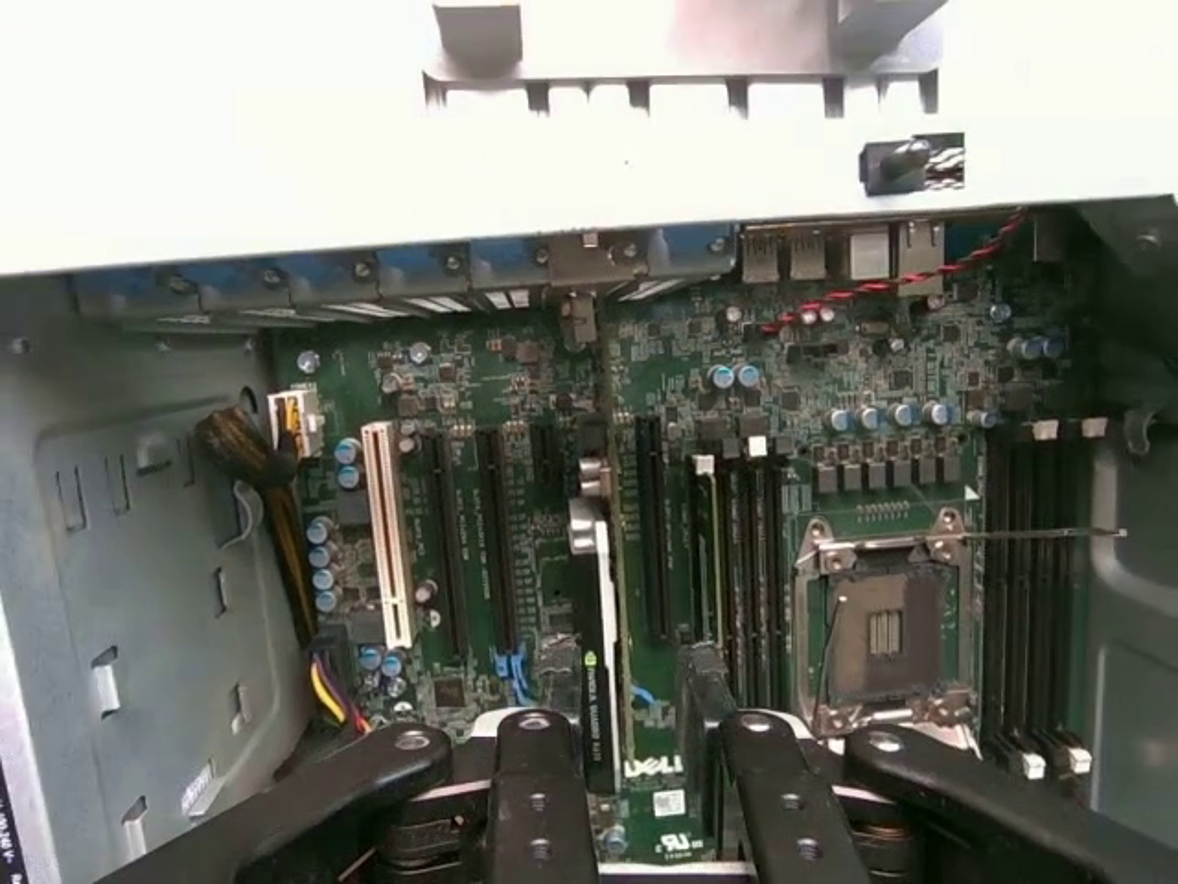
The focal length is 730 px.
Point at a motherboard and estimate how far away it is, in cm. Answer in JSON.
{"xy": [639, 529], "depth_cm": 28.8}
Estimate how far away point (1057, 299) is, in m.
0.289
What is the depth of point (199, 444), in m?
0.211
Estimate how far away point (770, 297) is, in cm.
28.0
